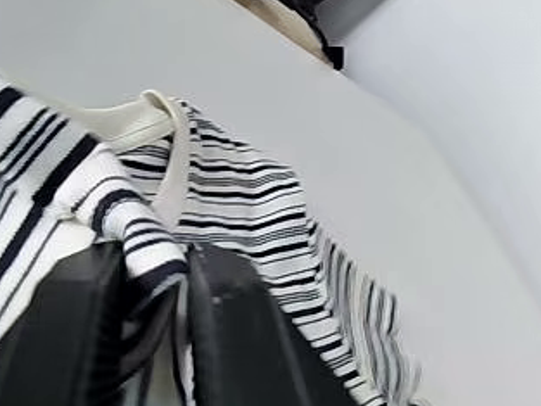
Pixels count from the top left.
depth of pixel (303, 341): 7.0 centimetres
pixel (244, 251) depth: 25.1 centimetres
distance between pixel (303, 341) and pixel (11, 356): 3.7 centimetres
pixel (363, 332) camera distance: 30.3 centimetres
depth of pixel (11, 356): 5.8 centimetres
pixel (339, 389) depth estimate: 6.5 centimetres
